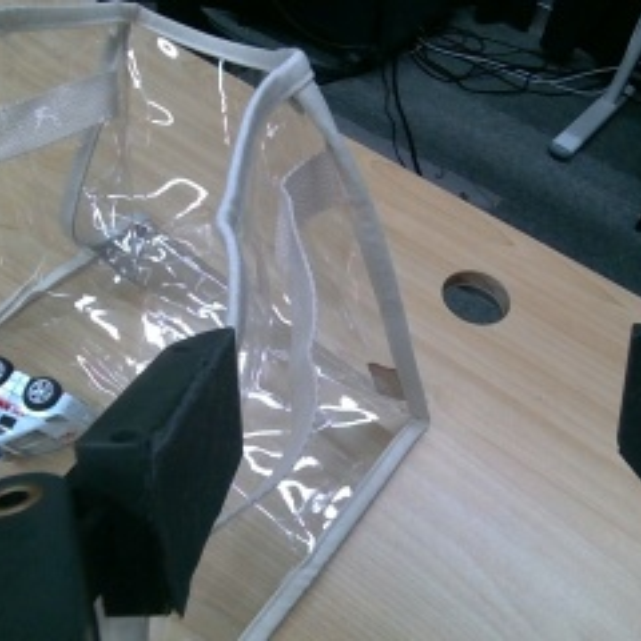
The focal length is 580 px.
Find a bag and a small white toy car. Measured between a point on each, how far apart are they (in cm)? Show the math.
Bag: at (92, 193), depth ~ 35.6 cm
Small white toy car: at (14, 407), depth ~ 27.2 cm
Gap in the image plane ~ 11.9 cm
Depth gap = 35.6 - 27.2 = 8.4 cm
Distance = sqrt(gap in the image plane**2 + depth gap**2) = sqrt(11.9**2 + 8.4**2) = 14.6 cm
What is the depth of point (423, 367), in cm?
37.1
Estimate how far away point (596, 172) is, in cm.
160.5
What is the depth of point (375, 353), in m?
0.30
